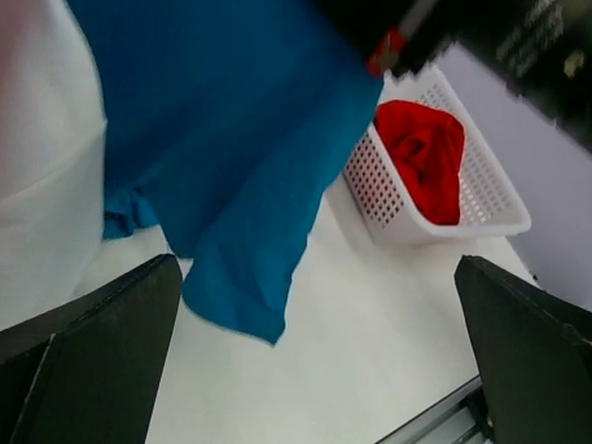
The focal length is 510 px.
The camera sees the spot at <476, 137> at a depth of 0.784 meters.
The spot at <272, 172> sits 0.265 meters from the camera.
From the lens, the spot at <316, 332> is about 0.536 meters away.
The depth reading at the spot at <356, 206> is 0.689 meters.
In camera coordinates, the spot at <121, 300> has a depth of 0.110 meters.
